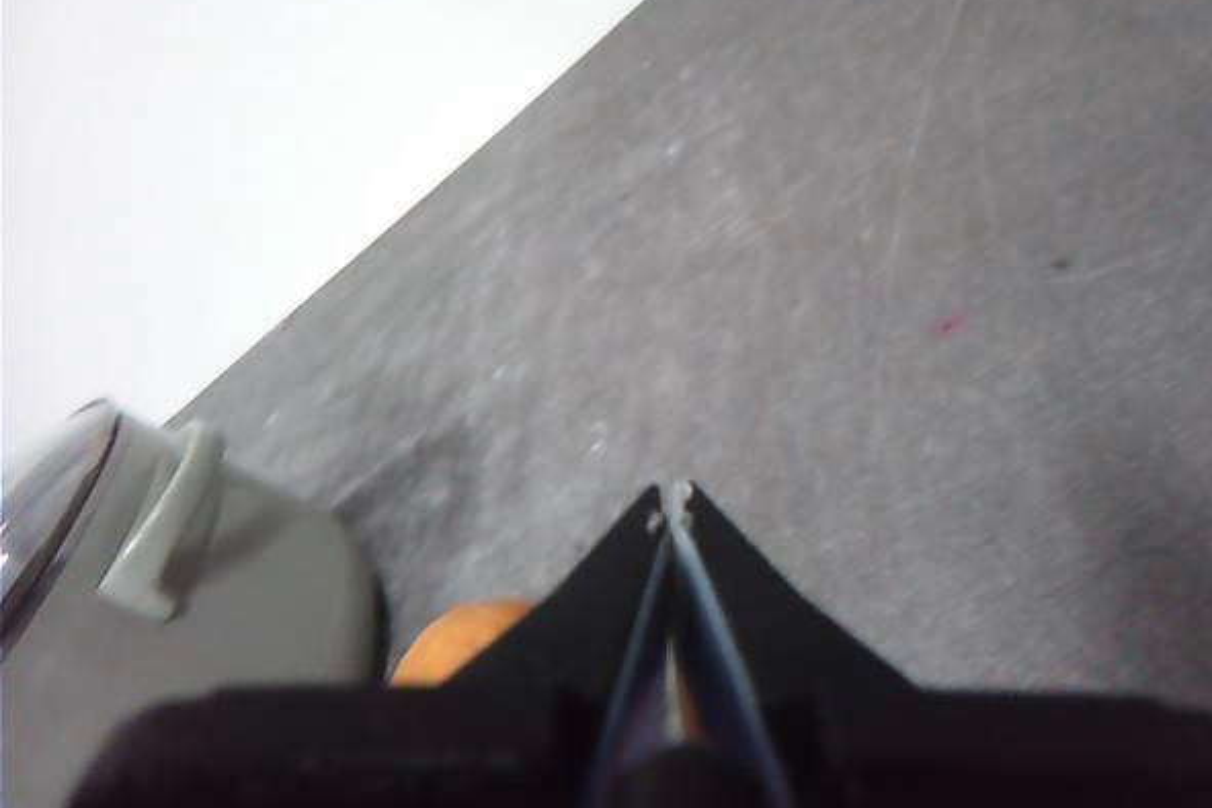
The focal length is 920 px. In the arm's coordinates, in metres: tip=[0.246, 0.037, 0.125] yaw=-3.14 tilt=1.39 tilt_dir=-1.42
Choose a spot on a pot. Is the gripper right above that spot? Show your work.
Pot: pixel (183, 618)
Spot straight below the gripper: below the picture
Offset right in the picture ≈ -0.227 m
Offset up in the picture ≈ 0.105 m
Picture right, in the arm's axes = (cos(yaw), sin(yaw)) = (cos(-3.14), sin(-3.14)) = (-1.000, -0.002)
Picture up, in the arm's axes = (-sin(yaw), cos(yaw)) = (0.002, -1.000)
Move = offset right × picture right + offset up × picture up = -0.227 × (-1.000, -0.002) + 0.105 × (0.002, -1.000) = (0.227, -0.105) m
New position = tip + move = (0.246, 0.037) + (0.227, -0.105) = (0.473, -0.068) m
Distance to move = √(0.227² + (-0.105)²) = 0.250 m
Lined up (within 0.02 m)? 0.250 ≥ 0.02, so no
